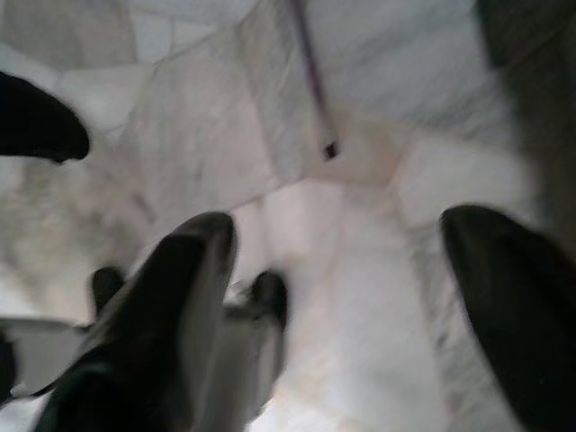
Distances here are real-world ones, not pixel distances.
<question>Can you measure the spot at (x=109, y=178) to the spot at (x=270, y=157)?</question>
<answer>Around 290 millimeters.</answer>
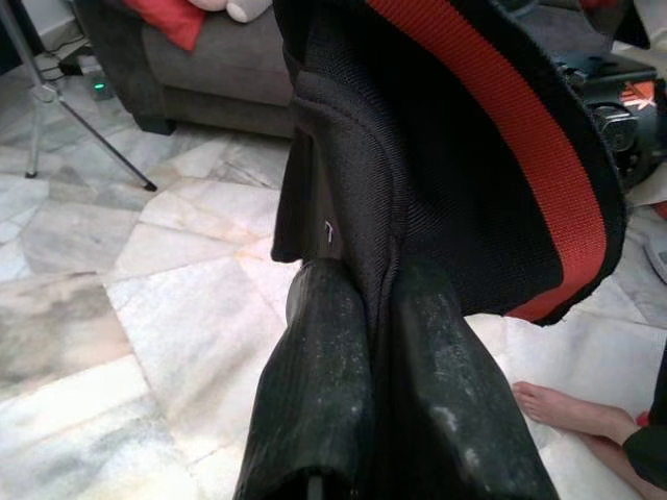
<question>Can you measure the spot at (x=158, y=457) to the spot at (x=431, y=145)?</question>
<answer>Around 881 millimeters.</answer>
